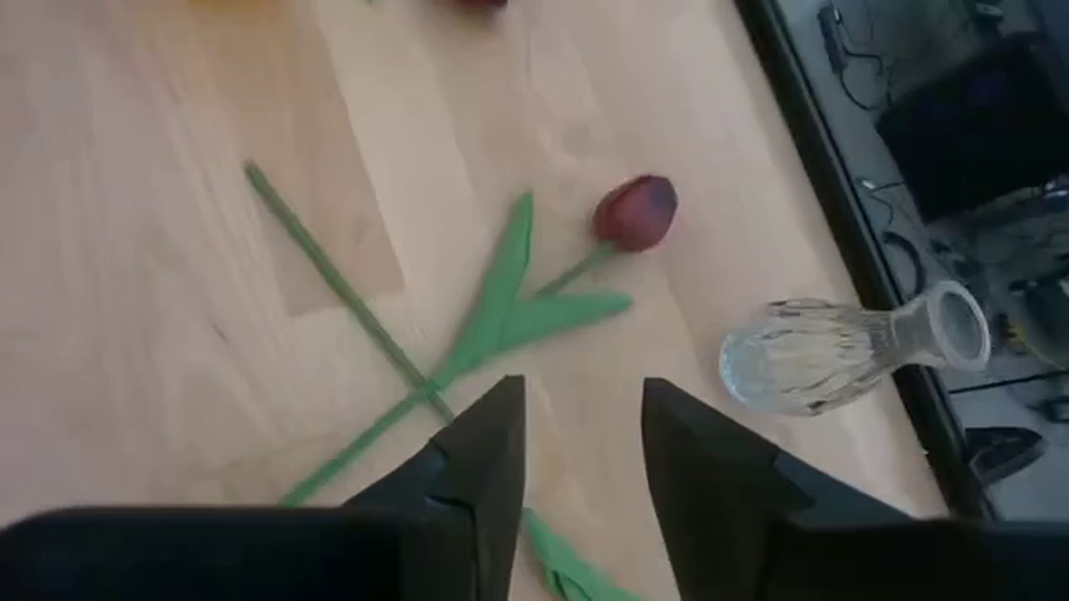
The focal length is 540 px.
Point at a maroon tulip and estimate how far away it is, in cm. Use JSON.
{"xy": [637, 212], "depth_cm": 26.1}
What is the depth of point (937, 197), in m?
2.13
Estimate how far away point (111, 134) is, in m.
0.20
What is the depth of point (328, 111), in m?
0.24
